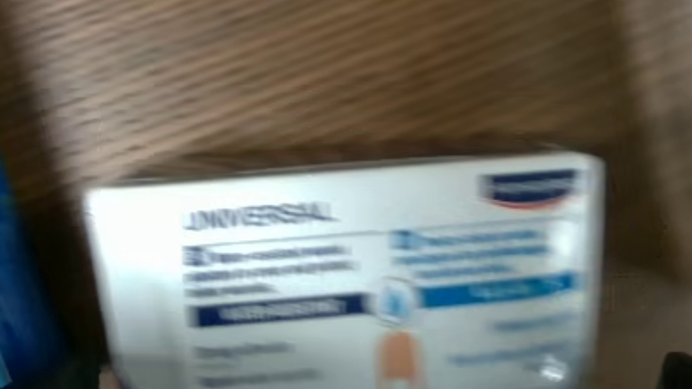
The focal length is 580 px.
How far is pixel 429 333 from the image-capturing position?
9.1 cm

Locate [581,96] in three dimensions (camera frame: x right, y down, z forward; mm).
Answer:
(53, -22, 125)

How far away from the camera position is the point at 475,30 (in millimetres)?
122

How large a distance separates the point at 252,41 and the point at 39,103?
0.05 meters

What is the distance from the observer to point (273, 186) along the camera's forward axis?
0.289ft

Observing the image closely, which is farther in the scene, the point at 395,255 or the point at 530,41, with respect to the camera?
the point at 530,41

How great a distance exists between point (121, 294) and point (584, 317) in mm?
74

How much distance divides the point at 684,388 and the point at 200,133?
10.1 cm

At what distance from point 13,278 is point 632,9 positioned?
0.14m

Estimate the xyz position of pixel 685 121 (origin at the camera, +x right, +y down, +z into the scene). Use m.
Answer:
(0.079, -0.017, 0.127)

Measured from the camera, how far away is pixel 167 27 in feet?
0.40

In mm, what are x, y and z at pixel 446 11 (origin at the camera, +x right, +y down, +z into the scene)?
(22, -39, 121)

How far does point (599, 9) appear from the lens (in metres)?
0.12

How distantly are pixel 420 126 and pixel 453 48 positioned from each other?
1.8 centimetres

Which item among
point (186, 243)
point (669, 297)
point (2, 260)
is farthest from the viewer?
point (669, 297)

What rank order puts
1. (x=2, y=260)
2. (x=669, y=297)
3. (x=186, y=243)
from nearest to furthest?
(x=186, y=243) < (x=2, y=260) < (x=669, y=297)

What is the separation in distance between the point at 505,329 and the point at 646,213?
2.45 inches

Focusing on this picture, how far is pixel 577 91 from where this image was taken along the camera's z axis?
0.12 metres

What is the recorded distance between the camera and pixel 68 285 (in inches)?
5.11

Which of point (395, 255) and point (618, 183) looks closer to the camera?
point (395, 255)

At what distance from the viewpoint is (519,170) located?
0.289 feet

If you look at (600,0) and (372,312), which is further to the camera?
(600,0)

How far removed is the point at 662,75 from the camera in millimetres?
125
